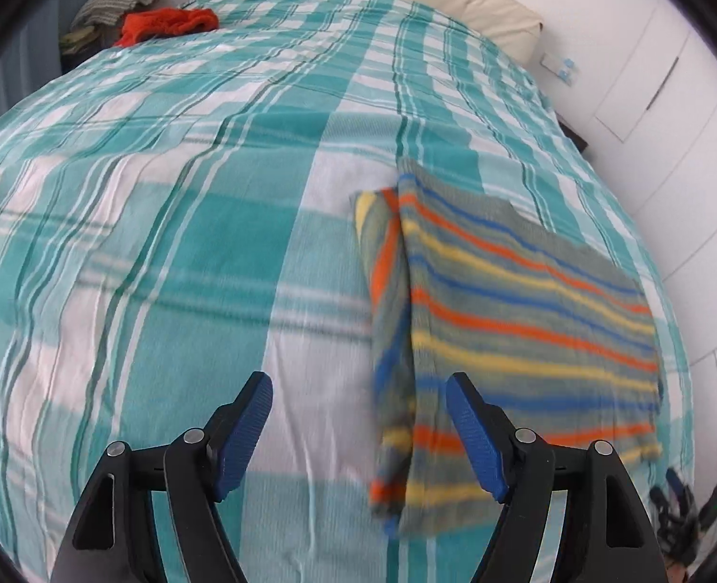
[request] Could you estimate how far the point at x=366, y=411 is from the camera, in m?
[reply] 0.143 metres
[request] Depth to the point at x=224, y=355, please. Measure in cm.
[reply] 13.8 centimetres
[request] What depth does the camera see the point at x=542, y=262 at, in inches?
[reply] 9.4 inches
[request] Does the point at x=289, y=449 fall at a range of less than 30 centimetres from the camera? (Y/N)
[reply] Y
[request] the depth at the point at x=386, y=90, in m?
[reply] 0.400 metres
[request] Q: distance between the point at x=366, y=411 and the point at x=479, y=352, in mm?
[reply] 81 millimetres
